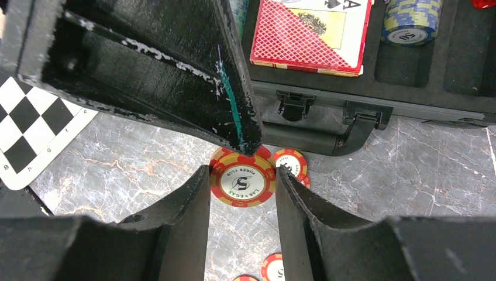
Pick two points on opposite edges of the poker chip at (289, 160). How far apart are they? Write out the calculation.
Actual size ≈ 3.7 cm
Edges: (276, 152), (306, 170)
Size in pixels = √((306 − 276)² + (170 − 152)²) = 35 px
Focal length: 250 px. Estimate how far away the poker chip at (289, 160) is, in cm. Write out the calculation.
Distance from the camera = focal length × actual size ÷ size in pixels = 250 × 3.7 ÷ 35 = 26.4 cm
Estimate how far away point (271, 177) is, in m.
0.147
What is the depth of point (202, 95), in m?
0.097
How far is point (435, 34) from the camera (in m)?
0.194
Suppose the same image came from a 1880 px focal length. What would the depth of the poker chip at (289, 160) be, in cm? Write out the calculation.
Distance from the camera = focal length × actual size ÷ size in pixels = 1880 × 3.7 ÷ 35 = 198.7 cm
